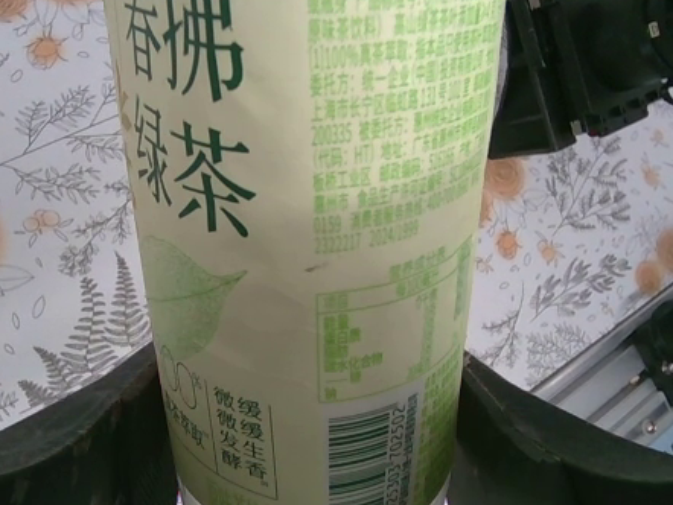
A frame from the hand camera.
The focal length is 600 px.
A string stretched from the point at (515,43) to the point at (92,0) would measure 26.0 cm.
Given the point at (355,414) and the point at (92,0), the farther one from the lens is the point at (92,0).
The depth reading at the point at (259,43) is 6.3 cm.
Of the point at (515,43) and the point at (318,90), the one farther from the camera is the point at (515,43).
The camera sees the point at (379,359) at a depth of 8.3 cm.
